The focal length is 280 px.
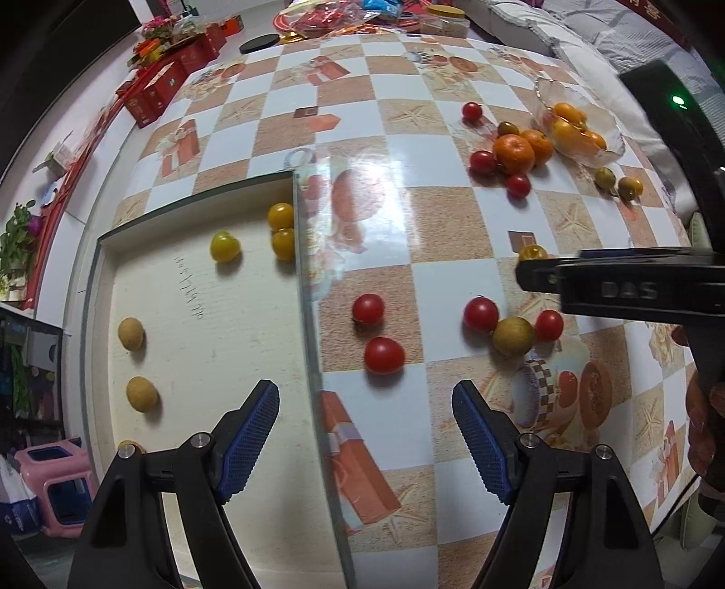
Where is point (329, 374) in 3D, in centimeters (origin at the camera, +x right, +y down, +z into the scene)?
(-2.2, 4.0, 16.9)

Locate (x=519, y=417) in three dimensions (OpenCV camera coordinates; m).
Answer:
(0.101, 0.071, 0.155)

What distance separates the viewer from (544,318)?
156 mm

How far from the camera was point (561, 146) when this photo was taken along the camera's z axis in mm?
197

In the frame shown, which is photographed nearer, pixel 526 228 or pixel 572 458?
pixel 572 458

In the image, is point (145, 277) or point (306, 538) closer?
point (306, 538)

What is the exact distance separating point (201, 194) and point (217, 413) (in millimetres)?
157

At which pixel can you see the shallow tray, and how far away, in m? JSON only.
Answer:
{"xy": [302, 290], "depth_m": 0.163}

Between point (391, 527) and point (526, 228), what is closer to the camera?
point (391, 527)

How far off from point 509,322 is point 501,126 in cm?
19.4

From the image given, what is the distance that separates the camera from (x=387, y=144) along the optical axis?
21.4cm

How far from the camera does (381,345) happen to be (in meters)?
0.155

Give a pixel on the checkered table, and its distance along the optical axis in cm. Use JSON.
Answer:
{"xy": [449, 227], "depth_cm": 19.1}

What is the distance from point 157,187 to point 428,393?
323 mm

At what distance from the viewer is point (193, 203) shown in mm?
174

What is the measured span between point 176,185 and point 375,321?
9.66 inches

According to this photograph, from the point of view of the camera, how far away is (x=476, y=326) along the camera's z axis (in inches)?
6.19

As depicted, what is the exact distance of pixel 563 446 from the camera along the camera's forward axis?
0.146 m

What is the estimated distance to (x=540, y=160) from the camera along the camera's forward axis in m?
0.192
